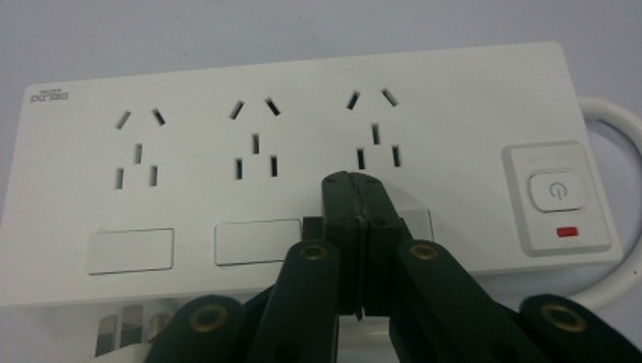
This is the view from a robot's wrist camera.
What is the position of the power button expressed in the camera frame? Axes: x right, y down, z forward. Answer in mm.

(80, 4, 110)

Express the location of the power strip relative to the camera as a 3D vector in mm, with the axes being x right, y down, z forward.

(-54, -7, 121)

